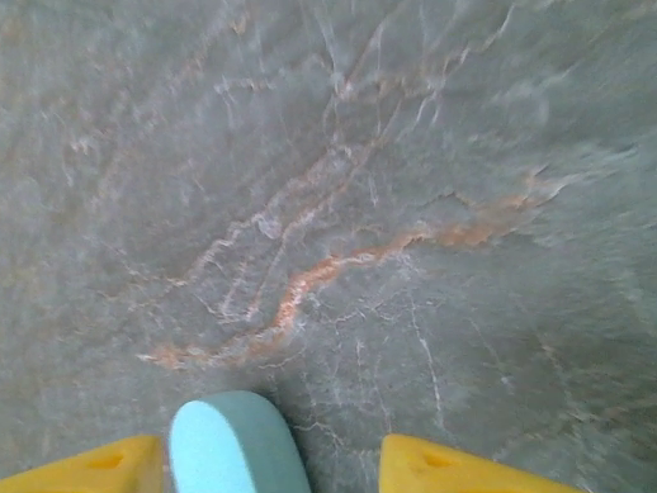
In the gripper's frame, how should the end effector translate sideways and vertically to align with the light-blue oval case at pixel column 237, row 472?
The gripper should go 9mm to the left and 39mm down.
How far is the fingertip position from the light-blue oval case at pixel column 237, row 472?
About 51mm straight-line.
